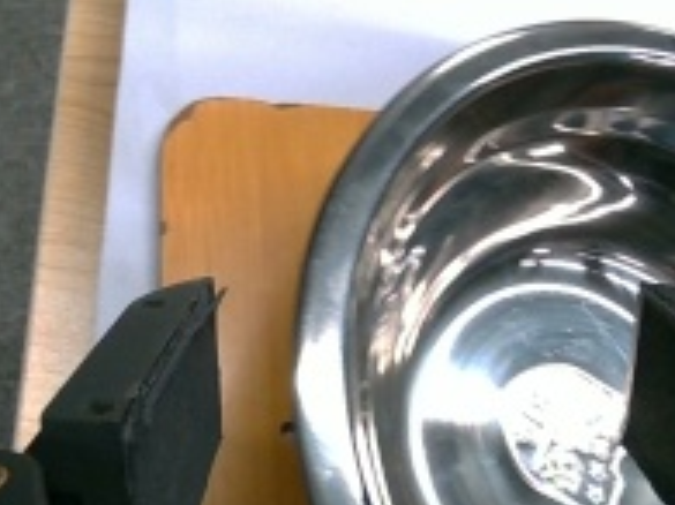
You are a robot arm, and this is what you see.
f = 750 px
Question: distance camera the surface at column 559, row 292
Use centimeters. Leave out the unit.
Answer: 16.1

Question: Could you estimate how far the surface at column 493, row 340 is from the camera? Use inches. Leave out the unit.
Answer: 6.0

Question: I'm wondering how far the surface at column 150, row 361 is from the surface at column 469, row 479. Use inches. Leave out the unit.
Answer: 3.0

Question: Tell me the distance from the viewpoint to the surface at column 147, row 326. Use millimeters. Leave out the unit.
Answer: 87

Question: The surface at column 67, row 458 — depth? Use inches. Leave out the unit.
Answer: 2.7

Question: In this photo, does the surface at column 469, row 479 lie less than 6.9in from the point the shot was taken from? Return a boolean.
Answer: True

